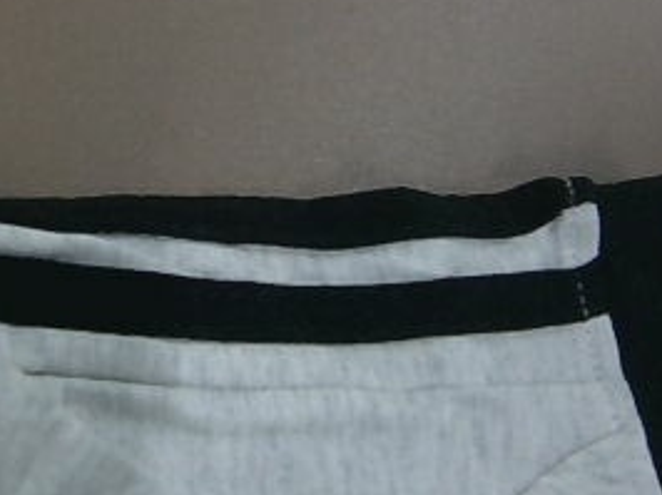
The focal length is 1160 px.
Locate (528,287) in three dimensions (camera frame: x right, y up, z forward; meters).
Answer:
(0.040, -0.008, 0.248)

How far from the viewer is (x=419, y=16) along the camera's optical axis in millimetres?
266

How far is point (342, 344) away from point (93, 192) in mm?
56

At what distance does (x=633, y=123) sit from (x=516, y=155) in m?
0.036

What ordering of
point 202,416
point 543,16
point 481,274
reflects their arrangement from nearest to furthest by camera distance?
point 202,416
point 481,274
point 543,16

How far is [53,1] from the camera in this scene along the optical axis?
225 millimetres

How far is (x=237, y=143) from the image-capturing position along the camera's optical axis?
0.769 feet

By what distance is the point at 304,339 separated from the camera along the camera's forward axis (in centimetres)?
22.3

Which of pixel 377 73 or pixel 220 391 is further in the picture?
pixel 377 73

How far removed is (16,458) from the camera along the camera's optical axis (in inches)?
7.01

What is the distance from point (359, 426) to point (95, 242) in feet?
0.198

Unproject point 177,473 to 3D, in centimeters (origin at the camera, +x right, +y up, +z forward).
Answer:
(-2.7, -3.9, 20.2)

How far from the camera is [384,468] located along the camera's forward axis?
223 millimetres

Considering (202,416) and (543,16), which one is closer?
(202,416)

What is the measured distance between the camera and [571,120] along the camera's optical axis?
27.6cm

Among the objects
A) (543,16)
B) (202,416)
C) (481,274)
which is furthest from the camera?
(543,16)

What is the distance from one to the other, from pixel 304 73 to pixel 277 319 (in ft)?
0.187

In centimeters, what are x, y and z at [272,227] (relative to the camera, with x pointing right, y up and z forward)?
(-1.2, 0.4, 22.9)

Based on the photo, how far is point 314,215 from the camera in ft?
0.768

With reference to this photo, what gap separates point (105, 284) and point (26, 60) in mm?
49

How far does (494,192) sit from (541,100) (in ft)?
0.096

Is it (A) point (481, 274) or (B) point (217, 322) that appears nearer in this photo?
(B) point (217, 322)

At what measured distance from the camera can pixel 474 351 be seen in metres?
0.239
